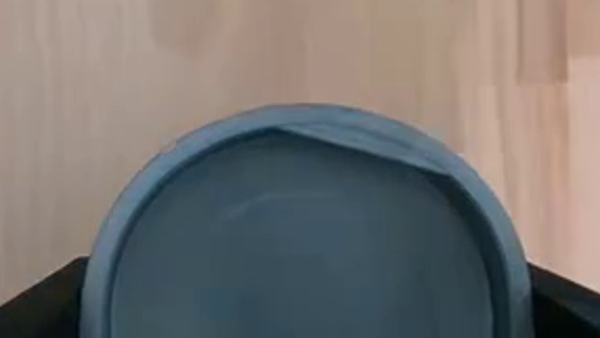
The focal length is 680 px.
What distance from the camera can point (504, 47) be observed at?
1.148 feet

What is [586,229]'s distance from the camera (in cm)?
35.0

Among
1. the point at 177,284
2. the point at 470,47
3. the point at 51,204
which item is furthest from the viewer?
the point at 470,47

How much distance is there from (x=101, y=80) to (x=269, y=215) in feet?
0.316

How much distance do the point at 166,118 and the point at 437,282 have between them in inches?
3.90

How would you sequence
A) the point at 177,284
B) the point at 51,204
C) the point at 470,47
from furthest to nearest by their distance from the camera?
the point at 470,47
the point at 51,204
the point at 177,284

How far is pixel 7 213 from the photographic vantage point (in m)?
0.164

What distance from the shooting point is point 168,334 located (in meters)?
0.090

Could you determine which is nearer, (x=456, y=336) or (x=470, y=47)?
(x=456, y=336)

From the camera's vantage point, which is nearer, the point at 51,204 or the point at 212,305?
the point at 212,305

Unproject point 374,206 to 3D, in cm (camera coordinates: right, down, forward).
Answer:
(1.0, 0.5, 9.4)

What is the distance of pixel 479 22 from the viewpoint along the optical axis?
0.349 meters

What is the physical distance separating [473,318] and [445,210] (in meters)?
0.015

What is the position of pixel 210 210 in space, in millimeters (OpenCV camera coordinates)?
(-12, 6, 91)

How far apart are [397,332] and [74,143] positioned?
0.107 m

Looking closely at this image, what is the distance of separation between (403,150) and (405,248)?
0.045 ft

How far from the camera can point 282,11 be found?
0.593ft

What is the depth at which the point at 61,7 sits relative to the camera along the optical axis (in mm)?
171

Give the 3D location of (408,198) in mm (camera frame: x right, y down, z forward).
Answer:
(15, 4, 95)

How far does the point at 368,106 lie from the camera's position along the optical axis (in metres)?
0.183

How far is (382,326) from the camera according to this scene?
9.4 cm

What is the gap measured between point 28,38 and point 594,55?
11.40 inches

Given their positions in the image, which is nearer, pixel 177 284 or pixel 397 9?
pixel 177 284
